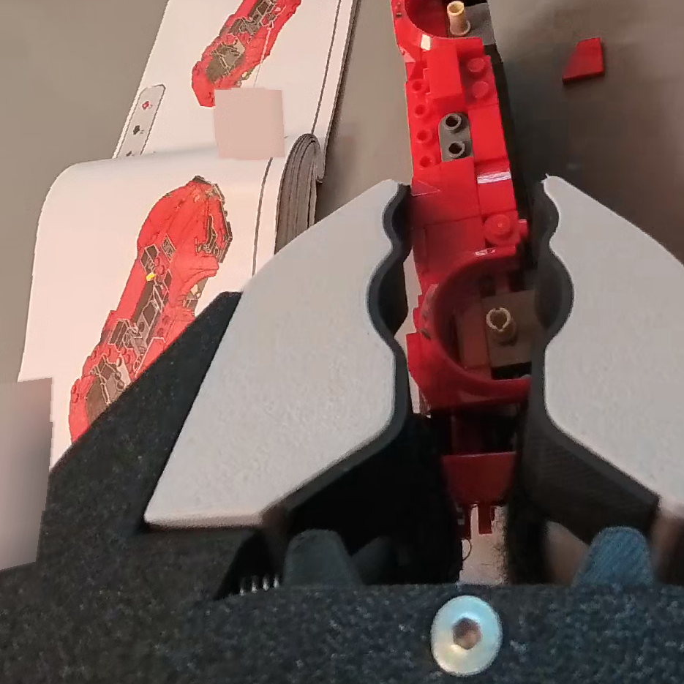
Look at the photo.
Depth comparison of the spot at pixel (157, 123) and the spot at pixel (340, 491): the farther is the spot at pixel (157, 123).
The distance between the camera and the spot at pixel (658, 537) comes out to 6.3 cm.
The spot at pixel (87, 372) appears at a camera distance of 26.7 cm.
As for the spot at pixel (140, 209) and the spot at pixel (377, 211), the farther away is the spot at pixel (140, 209).
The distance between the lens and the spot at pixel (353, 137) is 23.6 cm.
